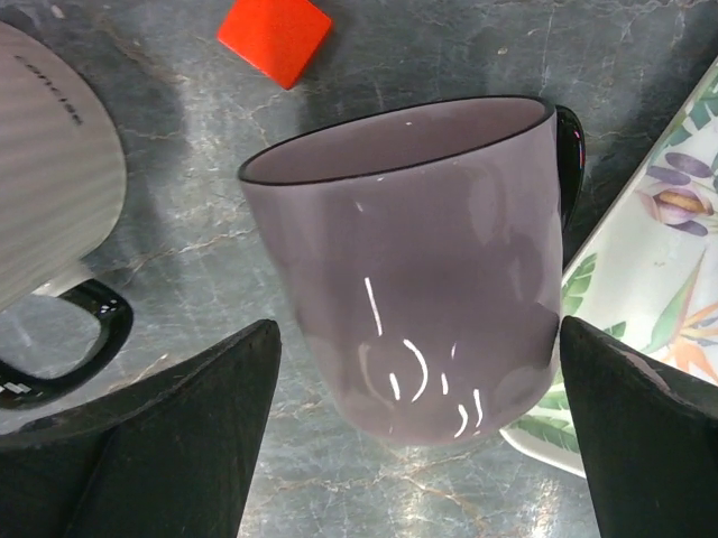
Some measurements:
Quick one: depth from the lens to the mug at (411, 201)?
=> 10.6 cm
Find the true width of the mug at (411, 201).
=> 7.5 cm
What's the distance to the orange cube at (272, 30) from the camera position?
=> 14.2 cm
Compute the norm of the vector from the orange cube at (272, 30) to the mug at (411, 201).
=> 7.8 cm
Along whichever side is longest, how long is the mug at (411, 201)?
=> 11.1 cm
